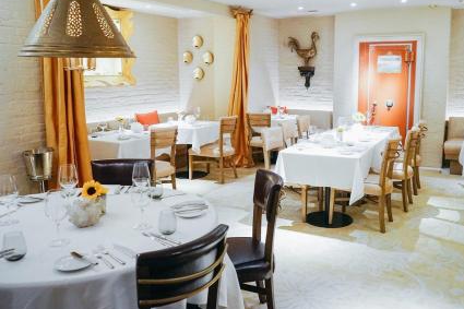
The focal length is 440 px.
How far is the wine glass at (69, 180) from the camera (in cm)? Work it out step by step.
Endpoints: (67, 163), (67, 197)
Actual span ~ 17.7 cm
Span in pixels = 197 - 163 = 34 px
Depth = focal length * actual span / span in pixels = 440 * 17.7 / 34 = 229.1 cm
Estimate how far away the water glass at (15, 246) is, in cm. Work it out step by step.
Endpoints: (13, 231), (13, 261)
Actual span ~ 12.6 cm
Span in pixels = 261 - 231 = 30 px
Depth = focal length * actual span / span in pixels = 440 * 12.6 / 30 = 184.8 cm
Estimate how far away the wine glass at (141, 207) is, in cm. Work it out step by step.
Endpoints: (141, 187), (141, 231)
Actual span ~ 22.9 cm
Span in pixels = 231 - 187 = 44 px
Depth = focal length * actual span / span in pixels = 440 * 22.9 / 44 = 229.0 cm
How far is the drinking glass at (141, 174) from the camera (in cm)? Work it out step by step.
Endpoints: (141, 160), (141, 191)
Actual span ~ 16.7 cm
Span in pixels = 191 - 160 = 31 px
Depth = focal length * actual span / span in pixels = 440 * 16.7 / 31 = 237.0 cm
